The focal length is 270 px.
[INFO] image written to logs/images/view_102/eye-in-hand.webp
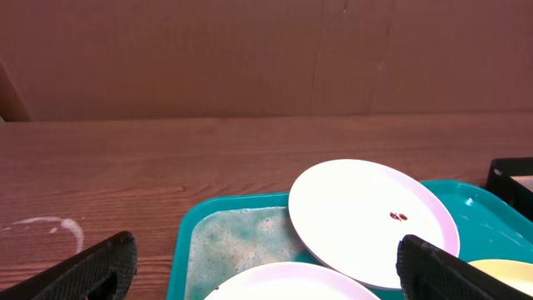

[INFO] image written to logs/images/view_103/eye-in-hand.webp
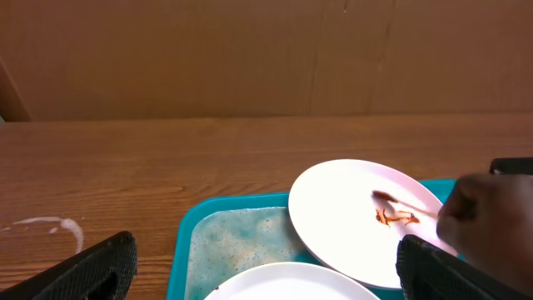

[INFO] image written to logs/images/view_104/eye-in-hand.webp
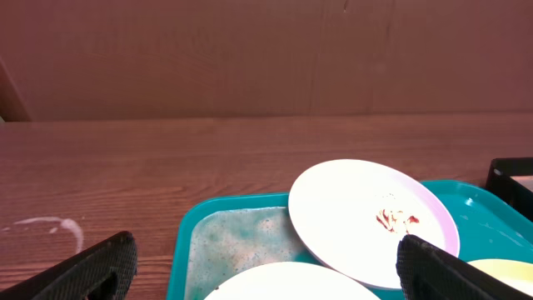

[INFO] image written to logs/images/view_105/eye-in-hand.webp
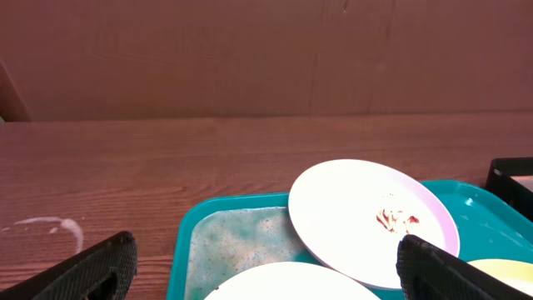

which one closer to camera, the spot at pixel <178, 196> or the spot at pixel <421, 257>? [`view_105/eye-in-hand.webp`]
the spot at pixel <421, 257>

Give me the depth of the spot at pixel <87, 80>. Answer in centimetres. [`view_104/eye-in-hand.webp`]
56.7 centimetres

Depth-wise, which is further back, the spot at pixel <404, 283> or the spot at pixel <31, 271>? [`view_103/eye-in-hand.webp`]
the spot at pixel <31, 271>

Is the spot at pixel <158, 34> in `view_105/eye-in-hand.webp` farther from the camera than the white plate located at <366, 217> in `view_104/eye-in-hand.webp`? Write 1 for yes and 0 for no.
1

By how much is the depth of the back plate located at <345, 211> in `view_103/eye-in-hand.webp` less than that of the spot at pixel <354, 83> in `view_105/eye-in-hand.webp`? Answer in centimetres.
26.5 centimetres

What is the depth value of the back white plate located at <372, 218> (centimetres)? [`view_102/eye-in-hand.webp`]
33.6 centimetres

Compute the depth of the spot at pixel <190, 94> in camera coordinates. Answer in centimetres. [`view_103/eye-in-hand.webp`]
59.6 centimetres

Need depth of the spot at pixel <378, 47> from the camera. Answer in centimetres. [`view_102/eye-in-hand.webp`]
56.4 centimetres

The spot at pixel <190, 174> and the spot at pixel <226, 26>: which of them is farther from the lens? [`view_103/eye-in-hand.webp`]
the spot at pixel <226, 26>

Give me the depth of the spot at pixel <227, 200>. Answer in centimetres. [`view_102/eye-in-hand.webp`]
34.4 centimetres

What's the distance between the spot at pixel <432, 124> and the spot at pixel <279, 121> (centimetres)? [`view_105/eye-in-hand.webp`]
34.8 centimetres

